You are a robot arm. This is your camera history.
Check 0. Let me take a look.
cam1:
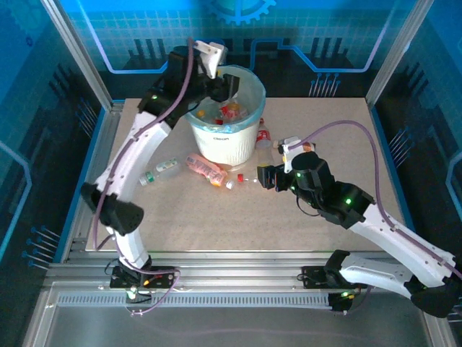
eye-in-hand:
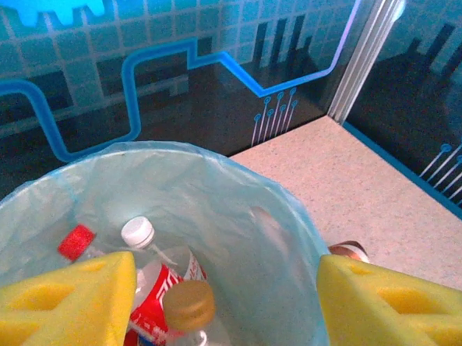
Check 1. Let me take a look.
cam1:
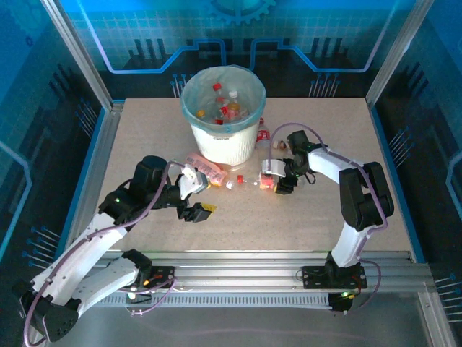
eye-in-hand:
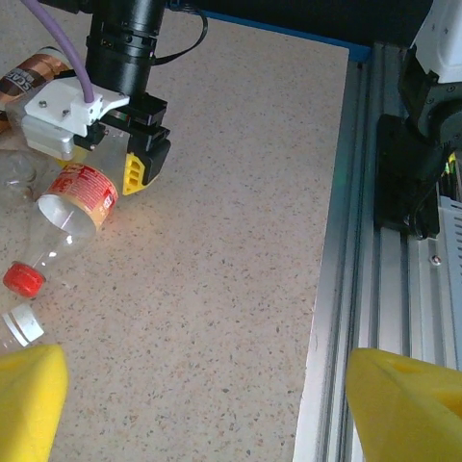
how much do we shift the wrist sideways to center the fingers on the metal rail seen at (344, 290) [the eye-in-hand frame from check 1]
13.9 centimetres right
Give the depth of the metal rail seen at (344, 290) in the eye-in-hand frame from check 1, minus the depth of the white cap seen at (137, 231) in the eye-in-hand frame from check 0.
5.6 centimetres
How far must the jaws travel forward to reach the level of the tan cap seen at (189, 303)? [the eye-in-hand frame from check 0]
8.3 centimetres
